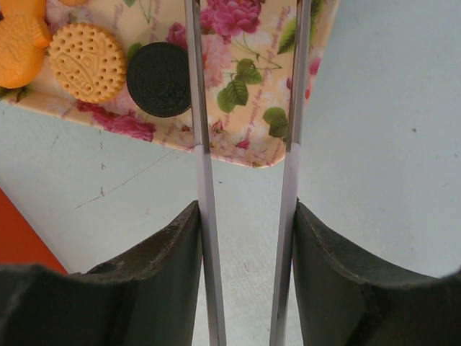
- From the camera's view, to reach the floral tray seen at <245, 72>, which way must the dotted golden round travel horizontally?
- right
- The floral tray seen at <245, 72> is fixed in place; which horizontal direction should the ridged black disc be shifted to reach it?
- right
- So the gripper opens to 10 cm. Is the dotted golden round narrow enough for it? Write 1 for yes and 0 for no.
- 1
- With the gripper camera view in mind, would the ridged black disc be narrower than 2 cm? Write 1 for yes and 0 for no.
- 0
